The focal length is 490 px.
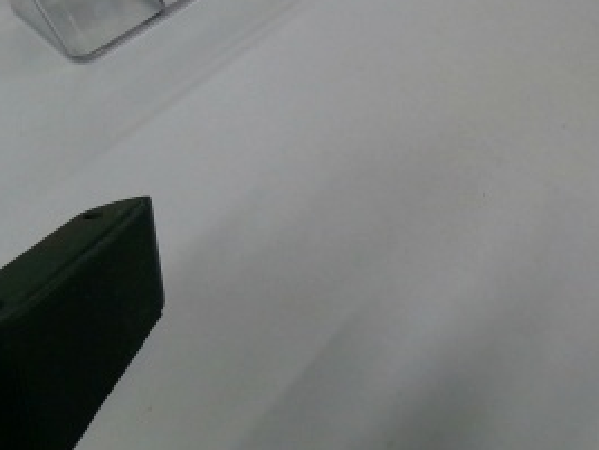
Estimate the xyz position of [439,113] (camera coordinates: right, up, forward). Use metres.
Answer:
(0.053, 0.042, 0.177)

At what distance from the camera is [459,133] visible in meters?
0.171

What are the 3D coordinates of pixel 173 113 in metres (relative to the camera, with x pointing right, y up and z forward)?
(-0.047, 0.042, 0.189)

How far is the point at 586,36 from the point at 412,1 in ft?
0.251

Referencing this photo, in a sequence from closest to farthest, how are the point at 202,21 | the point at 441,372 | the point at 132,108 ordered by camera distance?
1. the point at 441,372
2. the point at 132,108
3. the point at 202,21

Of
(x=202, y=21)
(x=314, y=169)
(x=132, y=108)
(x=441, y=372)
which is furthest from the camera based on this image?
(x=202, y=21)

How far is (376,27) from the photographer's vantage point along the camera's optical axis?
20.2 centimetres

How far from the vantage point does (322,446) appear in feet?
0.418

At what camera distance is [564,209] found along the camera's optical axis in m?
0.152

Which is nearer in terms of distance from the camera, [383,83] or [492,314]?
[492,314]

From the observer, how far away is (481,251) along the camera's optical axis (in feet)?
0.485

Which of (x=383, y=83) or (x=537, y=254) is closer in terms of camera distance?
(x=537, y=254)

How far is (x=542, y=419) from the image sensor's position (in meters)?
0.123

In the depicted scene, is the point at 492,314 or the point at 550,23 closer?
the point at 492,314

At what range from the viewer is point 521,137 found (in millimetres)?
167

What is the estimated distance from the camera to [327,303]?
14.6 cm

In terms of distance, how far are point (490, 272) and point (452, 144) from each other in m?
0.050

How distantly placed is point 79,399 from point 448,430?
9.2 cm

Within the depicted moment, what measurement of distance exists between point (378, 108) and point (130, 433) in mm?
131

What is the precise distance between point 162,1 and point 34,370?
0.186m

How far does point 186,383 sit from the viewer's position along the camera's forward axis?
0.140m

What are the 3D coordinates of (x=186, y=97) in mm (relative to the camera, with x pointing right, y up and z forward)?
(-43, 49, 193)

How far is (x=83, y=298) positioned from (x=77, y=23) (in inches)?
6.26
